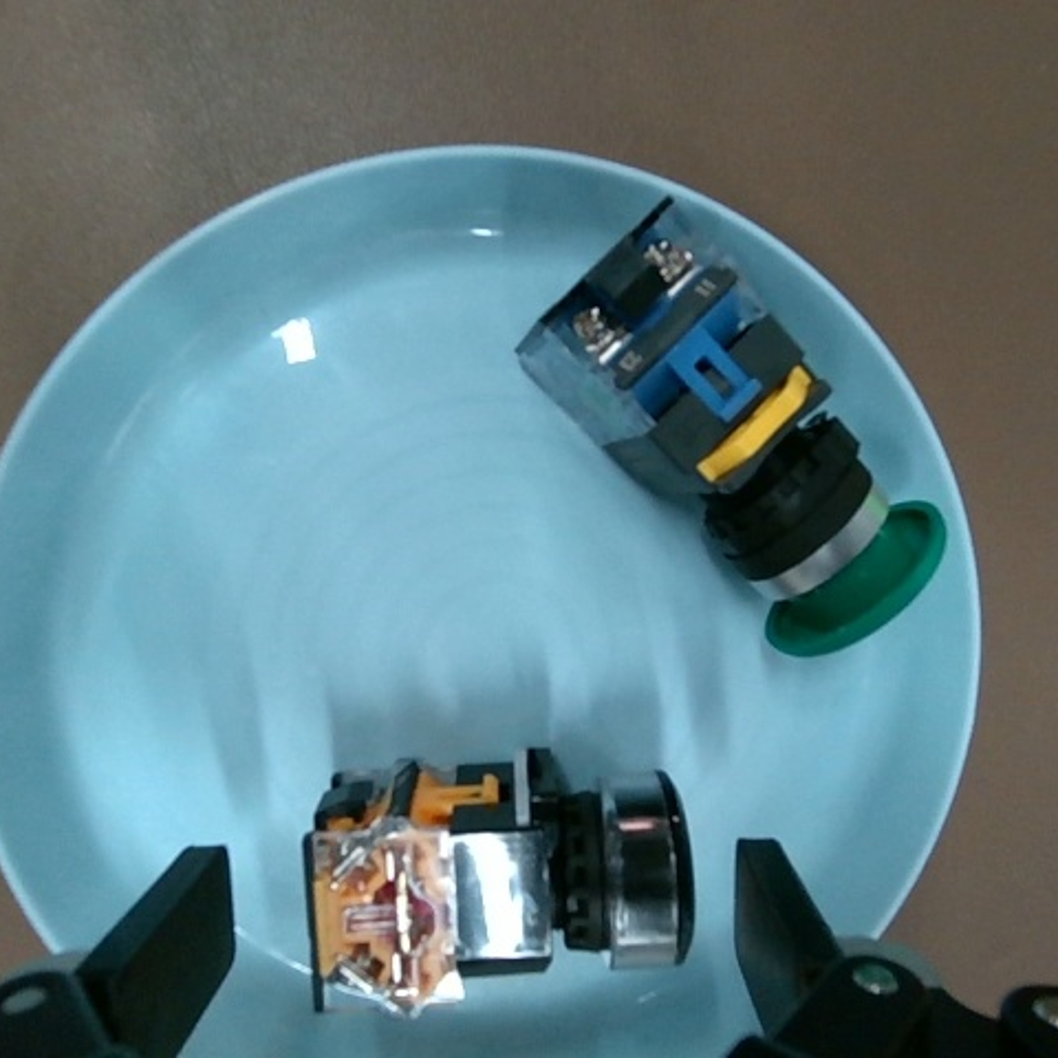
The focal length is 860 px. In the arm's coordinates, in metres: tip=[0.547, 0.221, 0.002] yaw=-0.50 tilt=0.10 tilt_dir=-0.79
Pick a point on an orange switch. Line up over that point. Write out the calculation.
Orange switch: pixel (492, 884)
Going straight down, the gripper lands at: (488, 861)
Gap right in the image ~ 0.001 m
Gap up in the image ~ 0.005 m, after correcting for the viewing angle (in raw pixels, the point is below the landing spot)
Image right, in the arm's axes = (cos(yaw), sin(yaw)) = (cos(-0.50), sin(-0.50)) = (0.878, -0.479)
Image up, in the arm's axes = (-sin(yaw), cos(yaw)) = (0.479, 0.878)
Move = gap right * image right + gap up * image up = 0.001 * (0.878, -0.479) + 0.005 * (0.479, 0.878) = (0.003, 0.004) m
Target = tip + move = (0.547, 0.221) + (0.003, 0.004) = (0.550, 0.225) m
Length of the move = sqrt(0.003**2 + 0.004**2) = 0.005 m
Already lined up (within 0.02 m)? 0.005 < 0.02, so yes
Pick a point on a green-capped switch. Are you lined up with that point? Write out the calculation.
Green-capped switch: pixel (713, 452)
Going straight down, the gripper lands at: (488, 861)
Gap right in the image ~ 0.038 m
Gap up in the image ~ 0.078 m
Image right, in the arm's axes = (cos(yaw), sin(yaw)) = (cos(-0.50), sin(-0.50)) = (0.878, -0.479)
Image up, in the arm's axes = (-sin(yaw), cos(yaw)) = (0.479, 0.878)
Move = gap right * image right + gap up * image up = 0.038 * (0.878, -0.479) + 0.078 * (0.479, 0.878) = (0.071, 0.050) m
Target = tip + move = (0.547, 0.221) + (0.071, 0.050) = (0.618, 0.271) m
Length of the move = sqrt(0.071**2 + 0.050**2) = 0.087 m
Lined up (within 0.02 m)? 0.087 >= 0.02, so no
